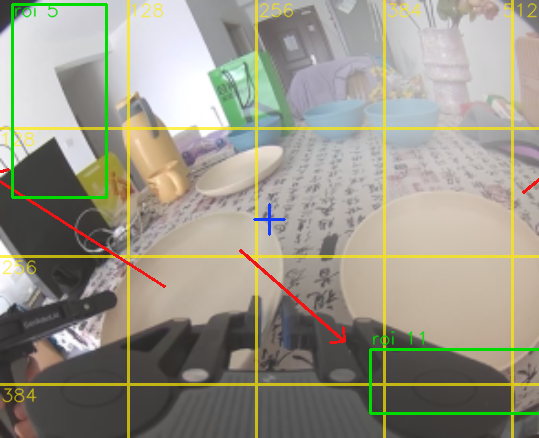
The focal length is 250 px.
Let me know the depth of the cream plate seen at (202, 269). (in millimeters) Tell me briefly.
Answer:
The cream plate seen at (202, 269) sits about 217 mm away.
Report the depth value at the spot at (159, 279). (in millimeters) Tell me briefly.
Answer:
221 mm, roughly.
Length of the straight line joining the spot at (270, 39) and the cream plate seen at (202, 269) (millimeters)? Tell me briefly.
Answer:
About 4998 mm, straight-line.
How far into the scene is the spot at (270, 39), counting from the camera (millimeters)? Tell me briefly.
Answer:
3479 mm, roughly.
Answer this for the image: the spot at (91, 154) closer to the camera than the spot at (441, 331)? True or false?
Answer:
False
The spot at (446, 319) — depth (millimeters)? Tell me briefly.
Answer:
Its depth is about 148 mm.
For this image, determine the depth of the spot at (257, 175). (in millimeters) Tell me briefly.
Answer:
421 mm or so.
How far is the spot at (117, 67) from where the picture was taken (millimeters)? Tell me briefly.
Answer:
That's 2332 mm.
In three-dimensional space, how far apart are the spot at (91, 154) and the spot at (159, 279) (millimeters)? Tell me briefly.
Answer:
Close to 2996 mm.
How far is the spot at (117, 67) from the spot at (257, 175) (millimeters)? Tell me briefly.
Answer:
Around 3678 mm.
